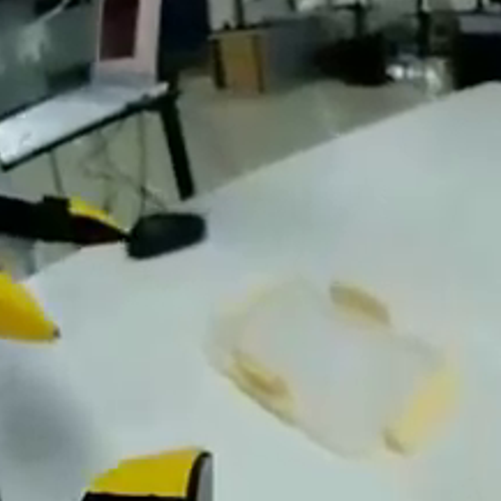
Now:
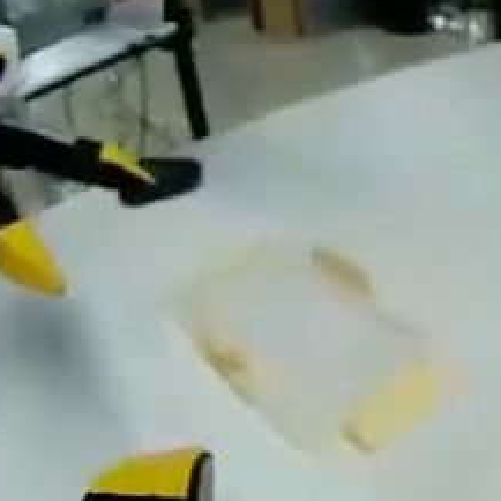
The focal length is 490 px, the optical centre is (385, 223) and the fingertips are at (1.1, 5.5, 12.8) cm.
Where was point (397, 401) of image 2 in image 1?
[423, 408]
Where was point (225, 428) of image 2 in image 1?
[270, 445]
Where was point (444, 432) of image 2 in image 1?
[468, 431]
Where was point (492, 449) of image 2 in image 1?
out of view
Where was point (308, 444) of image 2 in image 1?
[346, 451]
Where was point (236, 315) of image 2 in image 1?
[271, 347]
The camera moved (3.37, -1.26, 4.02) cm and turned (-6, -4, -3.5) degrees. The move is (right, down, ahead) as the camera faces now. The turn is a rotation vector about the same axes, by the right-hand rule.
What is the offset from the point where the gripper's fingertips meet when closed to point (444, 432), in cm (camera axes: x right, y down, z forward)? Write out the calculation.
In image 1: (468, 431)
Lens distortion: large, but it has little effect on this depth
With the camera's turn undone = (468, 431) rotated by (6, 4, 3.5) degrees = (489, 381)
Disparity in y = 381 - 432 = -51 px
Pixels from centre = 381 - 223 = 158 px
Depth = (focal length * move down - pixels from centre * move ahead) / disparity = (490 * (-1.26) - 158 * 4.02) / (-51) = (-617.4 - 635.16) / (-51) = -1252.56 / (-51) = 24.6 cm
Right of the camera ≈ 3.2 cm
Down from the camera ≈ 11.2 cm
From the fingertips = (right, down, depth) - fingertips = (3.2, 11.2, 24.6) - (1.1, 5.5, 12.8) = (2.1, 5.7, 11.8) cm
Between the fingers? no
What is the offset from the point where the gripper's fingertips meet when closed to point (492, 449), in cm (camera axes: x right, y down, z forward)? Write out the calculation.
In image 1: out of view, so can't triangulate
Depth ≈ 23.4 cm
Right of the camera ≈ 5.6 cm
Down from the camera ≈ 11.9 cm
From the fingertips = (right, down, depth) - fingertips = (5.6, 11.9, 23.4) - (1.1, 5.5, 12.8) = (4.5, 6.4, 10.6) cm
Between the fingers? no
